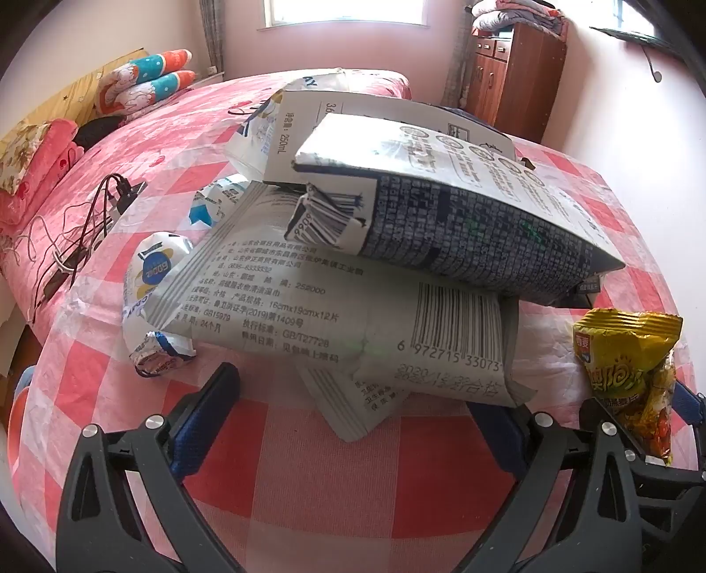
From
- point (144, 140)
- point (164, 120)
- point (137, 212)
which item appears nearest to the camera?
point (137, 212)

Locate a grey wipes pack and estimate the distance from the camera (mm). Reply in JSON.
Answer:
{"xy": [335, 308], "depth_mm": 83}

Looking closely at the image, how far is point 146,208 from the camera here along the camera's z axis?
0.679 feet

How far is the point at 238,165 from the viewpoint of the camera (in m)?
0.14

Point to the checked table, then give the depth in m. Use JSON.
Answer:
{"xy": [441, 475], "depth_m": 0.088}

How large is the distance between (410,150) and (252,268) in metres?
0.07

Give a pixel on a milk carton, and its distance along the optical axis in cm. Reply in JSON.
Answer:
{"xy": [353, 128], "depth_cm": 8.1}

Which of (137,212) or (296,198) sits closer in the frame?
(296,198)

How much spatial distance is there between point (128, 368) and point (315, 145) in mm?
154

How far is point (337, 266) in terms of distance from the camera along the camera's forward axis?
9.0 cm

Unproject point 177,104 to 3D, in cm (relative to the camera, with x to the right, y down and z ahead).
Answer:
(-94.9, -101.5, 101.2)

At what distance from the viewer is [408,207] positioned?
0.07 meters

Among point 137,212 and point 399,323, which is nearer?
point 399,323

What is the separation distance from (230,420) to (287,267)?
75mm

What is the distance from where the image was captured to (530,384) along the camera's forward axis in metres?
0.11

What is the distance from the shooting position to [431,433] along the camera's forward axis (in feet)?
0.33

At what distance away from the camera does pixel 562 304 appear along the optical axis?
0.273 feet

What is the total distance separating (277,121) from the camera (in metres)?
0.12

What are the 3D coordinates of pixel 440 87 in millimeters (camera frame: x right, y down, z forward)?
(796, -1753, 1789)

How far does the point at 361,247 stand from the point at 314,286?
0.02 meters
